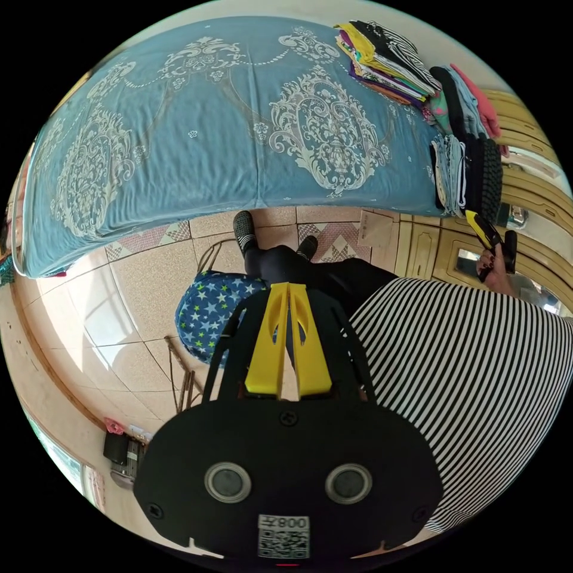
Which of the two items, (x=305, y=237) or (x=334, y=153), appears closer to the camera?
(x=334, y=153)

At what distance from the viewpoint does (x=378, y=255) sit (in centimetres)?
148.5

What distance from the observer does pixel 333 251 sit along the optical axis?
125.5 cm

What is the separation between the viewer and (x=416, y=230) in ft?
4.237

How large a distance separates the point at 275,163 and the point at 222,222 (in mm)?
636

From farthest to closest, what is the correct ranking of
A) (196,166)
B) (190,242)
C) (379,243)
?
1. (379,243)
2. (190,242)
3. (196,166)

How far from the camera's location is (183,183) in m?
0.344

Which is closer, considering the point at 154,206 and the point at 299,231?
the point at 154,206

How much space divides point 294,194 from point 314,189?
6.9cm

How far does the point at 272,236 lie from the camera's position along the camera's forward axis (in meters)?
1.057

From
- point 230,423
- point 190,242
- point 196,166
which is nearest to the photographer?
point 230,423

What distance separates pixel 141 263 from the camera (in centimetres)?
82.3

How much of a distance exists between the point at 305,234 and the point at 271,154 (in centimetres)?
75.7

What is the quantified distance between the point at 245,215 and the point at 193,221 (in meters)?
0.313

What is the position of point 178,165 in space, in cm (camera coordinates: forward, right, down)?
(31.3, -29.3, -33.9)

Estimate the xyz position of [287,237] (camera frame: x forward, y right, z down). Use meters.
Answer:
(1.096, -0.004, -0.368)

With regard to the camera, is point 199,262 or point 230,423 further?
point 199,262

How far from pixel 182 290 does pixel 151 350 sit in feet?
2.192

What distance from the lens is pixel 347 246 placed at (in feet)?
4.188

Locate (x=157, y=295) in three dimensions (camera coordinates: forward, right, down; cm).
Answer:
(94.4, -89.2, 1.7)

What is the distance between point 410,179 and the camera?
558 millimetres

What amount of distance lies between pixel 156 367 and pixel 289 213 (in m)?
1.704

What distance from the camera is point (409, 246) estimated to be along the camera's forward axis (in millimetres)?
1437
